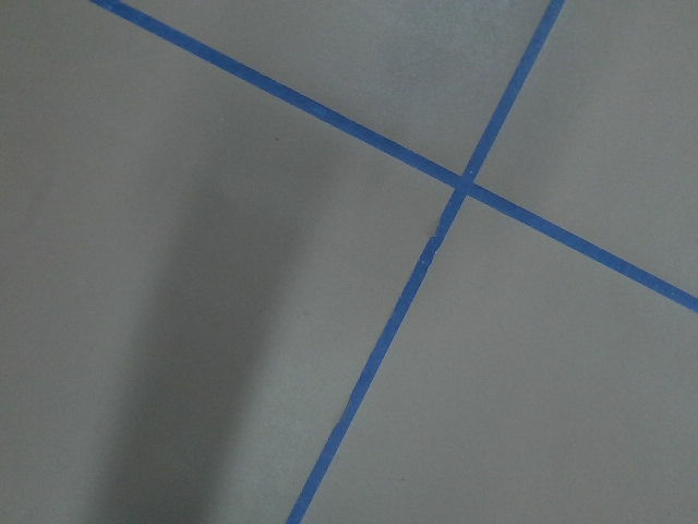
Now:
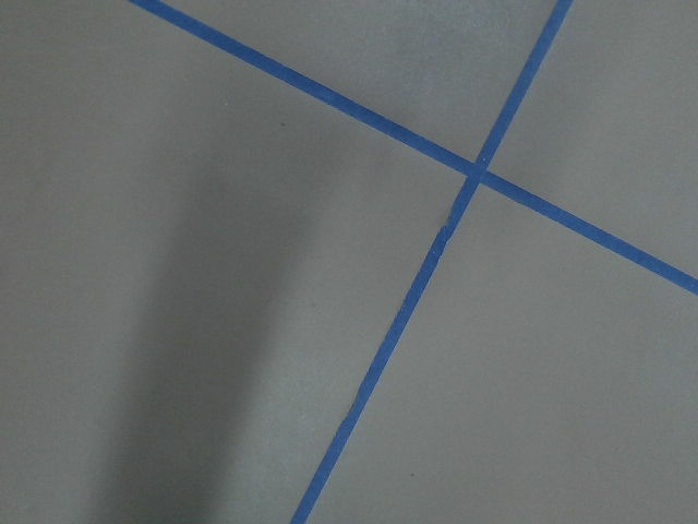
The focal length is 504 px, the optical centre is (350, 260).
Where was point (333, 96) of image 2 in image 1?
[325, 112]
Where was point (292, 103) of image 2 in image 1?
[286, 118]
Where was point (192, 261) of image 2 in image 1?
[188, 271]
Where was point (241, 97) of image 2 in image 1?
[236, 113]
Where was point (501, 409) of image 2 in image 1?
[489, 415]
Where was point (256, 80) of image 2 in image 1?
[251, 96]
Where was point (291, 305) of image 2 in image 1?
[285, 313]
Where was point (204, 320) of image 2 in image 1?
[199, 328]
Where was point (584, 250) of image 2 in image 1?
[567, 260]
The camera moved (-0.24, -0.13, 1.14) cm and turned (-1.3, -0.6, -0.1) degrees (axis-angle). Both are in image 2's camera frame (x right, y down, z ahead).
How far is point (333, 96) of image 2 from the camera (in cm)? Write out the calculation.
In image 1: (325, 112)
Lens distortion: small
With the camera's turn undone = (325, 112) rotated by (1.3, 0.6, 0.1) degrees = (330, 100)
Shift in y = 100 − 96 = 4 px, too small to triangulate
Depth by eye ≈ 35.9 cm
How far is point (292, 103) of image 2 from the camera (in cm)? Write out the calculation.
In image 1: (286, 118)
Lens distortion: small
With the camera's turn undone = (286, 118) rotated by (1.3, 0.6, 0.1) degrees = (291, 106)
Shift in y = 106 − 103 = 3 px, too small to triangulate
Depth by eye ≈ 35.9 cm
